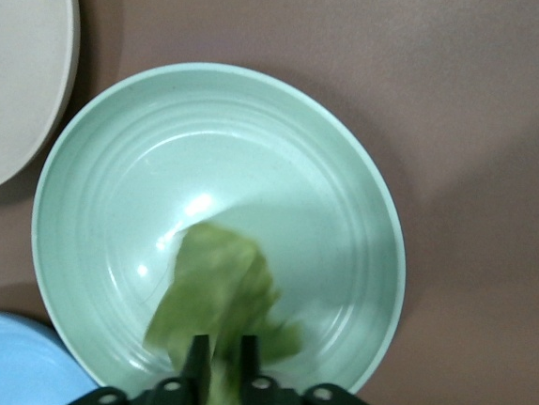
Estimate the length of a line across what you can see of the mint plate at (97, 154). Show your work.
Actual size ~ 18.4 cm
Edges: (32, 231), (399, 225)
Apparent size = sqrt((399 - 32)**2 + (231 - 225)**2) = 367 px
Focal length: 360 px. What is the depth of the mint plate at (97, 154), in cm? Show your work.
Depth = focal length * actual size / apparent size = 360 * 18.4 / 367 = 18.0 cm
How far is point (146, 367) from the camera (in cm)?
21.0
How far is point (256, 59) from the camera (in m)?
0.177
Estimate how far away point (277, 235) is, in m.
0.182
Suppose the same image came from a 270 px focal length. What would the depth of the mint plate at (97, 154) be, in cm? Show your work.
Depth = focal length * actual size / apparent size = 270 * 18.4 / 367 = 13.5 cm
